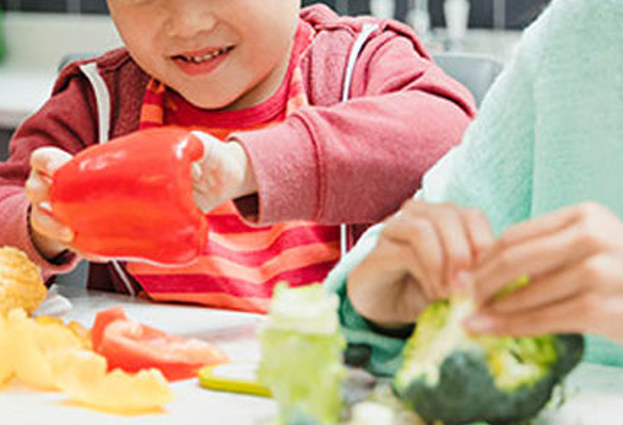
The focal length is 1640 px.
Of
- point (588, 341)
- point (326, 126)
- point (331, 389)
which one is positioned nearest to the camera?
point (331, 389)

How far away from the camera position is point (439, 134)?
5.47 feet

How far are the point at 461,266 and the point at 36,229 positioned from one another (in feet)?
1.76

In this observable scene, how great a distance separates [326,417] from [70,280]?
3.13 ft

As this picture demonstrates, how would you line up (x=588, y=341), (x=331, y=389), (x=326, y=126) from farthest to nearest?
(x=326, y=126) > (x=588, y=341) > (x=331, y=389)

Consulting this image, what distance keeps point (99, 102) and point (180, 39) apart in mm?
208

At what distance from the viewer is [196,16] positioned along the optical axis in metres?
1.63

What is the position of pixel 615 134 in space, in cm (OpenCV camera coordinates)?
(26, -7, 138)

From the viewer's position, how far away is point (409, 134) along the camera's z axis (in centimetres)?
163

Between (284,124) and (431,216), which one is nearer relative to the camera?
(431,216)

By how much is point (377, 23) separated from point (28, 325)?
0.76 meters

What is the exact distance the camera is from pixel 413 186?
5.38 feet

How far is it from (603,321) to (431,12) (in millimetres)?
2416

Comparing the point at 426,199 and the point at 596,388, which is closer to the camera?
the point at 596,388

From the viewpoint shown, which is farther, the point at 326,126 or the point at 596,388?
the point at 326,126

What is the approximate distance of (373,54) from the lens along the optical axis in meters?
1.82

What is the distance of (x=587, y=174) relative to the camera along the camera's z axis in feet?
4.59

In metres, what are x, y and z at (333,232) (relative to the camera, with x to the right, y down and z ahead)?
(0.02, 0.02, 1.75)

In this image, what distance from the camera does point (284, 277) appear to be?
5.66 feet

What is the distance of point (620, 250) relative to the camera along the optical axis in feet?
3.30

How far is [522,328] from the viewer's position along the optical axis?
102 centimetres

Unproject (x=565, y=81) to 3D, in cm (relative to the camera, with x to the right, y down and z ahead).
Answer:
(22, -11, 142)

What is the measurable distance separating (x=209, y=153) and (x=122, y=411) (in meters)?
0.38
